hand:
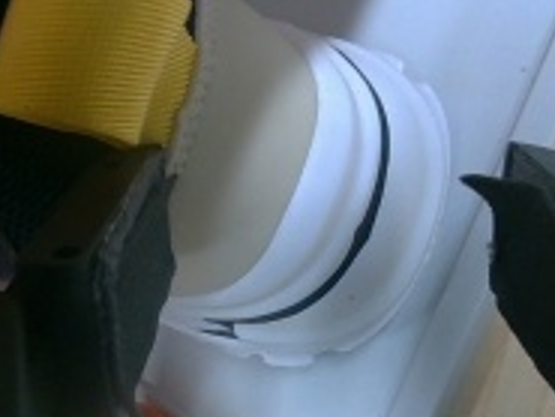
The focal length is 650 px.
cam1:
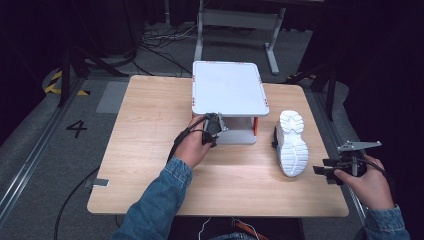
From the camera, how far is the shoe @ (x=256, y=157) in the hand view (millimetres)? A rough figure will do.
Approximately 117mm.

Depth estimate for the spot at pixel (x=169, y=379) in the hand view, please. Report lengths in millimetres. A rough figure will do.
Approximately 182mm.

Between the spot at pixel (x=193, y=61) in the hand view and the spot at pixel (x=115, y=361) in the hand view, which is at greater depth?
The spot at pixel (x=193, y=61) in the hand view.

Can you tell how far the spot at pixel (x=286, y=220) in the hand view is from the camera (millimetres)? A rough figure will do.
Approximately 124mm.

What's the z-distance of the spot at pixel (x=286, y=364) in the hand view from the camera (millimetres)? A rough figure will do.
Approximately 163mm.

